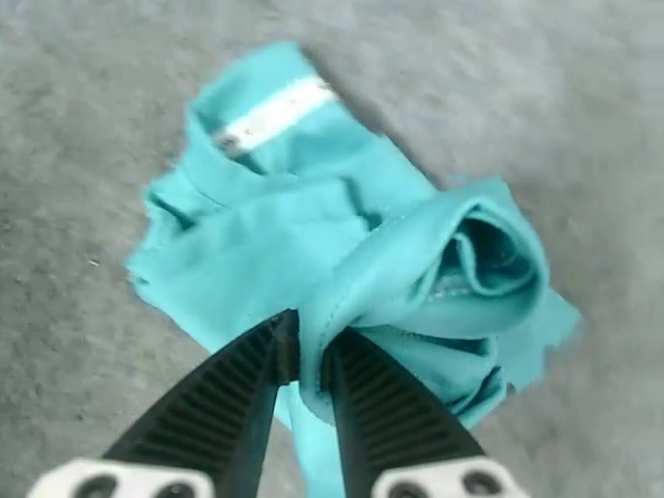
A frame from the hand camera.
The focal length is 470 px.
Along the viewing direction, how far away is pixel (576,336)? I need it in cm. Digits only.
23
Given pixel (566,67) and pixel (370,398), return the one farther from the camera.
pixel (566,67)
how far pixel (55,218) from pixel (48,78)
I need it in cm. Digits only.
6
